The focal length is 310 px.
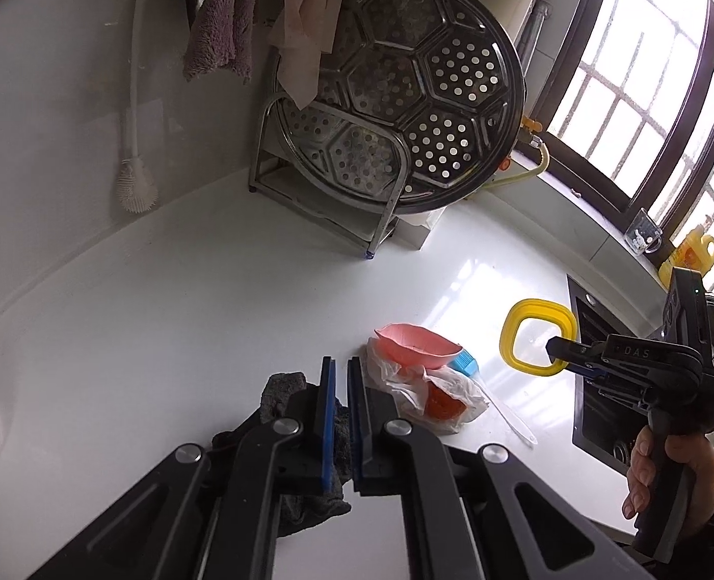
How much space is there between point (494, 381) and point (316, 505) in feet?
0.877

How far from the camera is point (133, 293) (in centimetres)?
26.5

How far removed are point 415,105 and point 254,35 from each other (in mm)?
207

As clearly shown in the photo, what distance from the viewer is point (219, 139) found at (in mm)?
335

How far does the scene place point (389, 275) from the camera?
0.405 metres

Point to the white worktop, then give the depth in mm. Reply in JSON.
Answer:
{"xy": [137, 313], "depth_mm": 253}

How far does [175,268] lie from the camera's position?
305 millimetres

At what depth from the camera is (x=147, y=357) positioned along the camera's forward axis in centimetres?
23.0

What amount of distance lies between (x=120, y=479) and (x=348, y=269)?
338mm

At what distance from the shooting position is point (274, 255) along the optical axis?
1.204 feet

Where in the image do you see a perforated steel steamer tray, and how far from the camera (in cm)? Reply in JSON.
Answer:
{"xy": [407, 99], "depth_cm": 29.8}

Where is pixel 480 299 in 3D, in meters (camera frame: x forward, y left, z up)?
(0.435, -0.182, -0.014)

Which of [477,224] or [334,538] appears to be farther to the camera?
[477,224]

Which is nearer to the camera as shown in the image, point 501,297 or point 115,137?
point 115,137

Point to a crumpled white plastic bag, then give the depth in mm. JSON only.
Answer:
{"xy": [423, 384], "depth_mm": 275}

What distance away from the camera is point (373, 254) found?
16.24 inches

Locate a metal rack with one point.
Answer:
(321, 190)

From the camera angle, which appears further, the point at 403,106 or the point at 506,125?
the point at 403,106

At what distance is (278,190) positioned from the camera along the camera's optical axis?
0.423m

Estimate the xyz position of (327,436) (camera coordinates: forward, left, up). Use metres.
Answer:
(0.075, 0.007, -0.038)

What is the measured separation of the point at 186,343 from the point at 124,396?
0.261ft

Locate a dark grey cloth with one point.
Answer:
[285,394]
